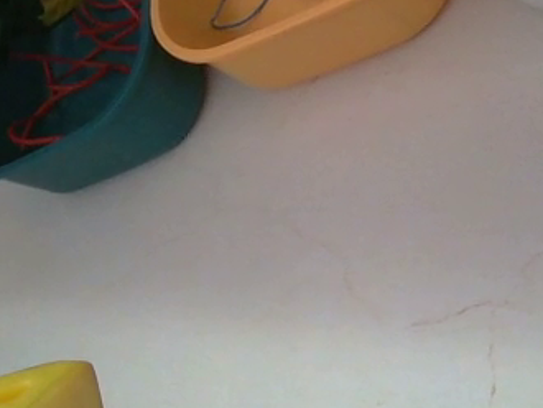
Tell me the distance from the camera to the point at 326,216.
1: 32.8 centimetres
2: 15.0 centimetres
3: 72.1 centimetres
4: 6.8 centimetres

1

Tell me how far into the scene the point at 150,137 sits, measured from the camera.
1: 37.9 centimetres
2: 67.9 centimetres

1

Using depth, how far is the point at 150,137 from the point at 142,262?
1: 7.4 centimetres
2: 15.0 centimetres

1

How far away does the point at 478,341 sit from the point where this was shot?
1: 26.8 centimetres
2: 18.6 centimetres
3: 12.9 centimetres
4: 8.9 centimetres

1

